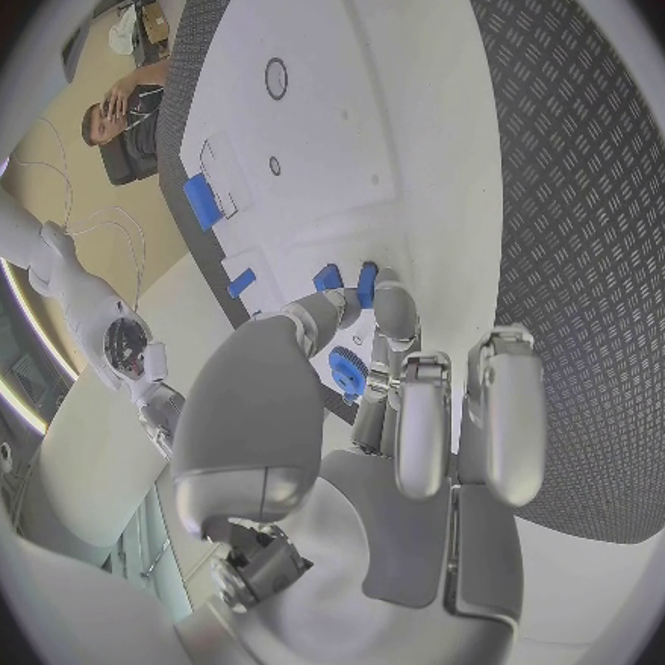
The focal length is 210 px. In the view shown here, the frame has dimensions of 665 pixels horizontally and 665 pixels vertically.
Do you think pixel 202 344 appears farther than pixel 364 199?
Yes

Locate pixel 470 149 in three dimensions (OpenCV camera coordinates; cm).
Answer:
(5.5, -6.1, 5.9)

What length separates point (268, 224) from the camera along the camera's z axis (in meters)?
0.180

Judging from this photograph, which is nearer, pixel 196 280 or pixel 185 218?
pixel 185 218

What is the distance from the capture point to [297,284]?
8.04 inches

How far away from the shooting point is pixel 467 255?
3.38 inches

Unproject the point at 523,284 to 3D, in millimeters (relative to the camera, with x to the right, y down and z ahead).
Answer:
(97, -21, 76)

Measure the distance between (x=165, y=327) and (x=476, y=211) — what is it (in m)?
1.616

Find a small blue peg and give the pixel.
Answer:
(368, 284)

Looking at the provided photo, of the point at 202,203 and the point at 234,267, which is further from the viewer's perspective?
the point at 234,267

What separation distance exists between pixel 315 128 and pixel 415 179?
0.192 ft

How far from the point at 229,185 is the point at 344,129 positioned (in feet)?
0.424

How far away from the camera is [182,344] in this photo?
125.6 centimetres

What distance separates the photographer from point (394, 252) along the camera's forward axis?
4.28 inches

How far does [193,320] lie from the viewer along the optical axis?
128.7 cm

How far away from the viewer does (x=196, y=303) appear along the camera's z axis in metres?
1.282

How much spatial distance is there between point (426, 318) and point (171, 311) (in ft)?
5.115

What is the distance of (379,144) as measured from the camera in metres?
0.078
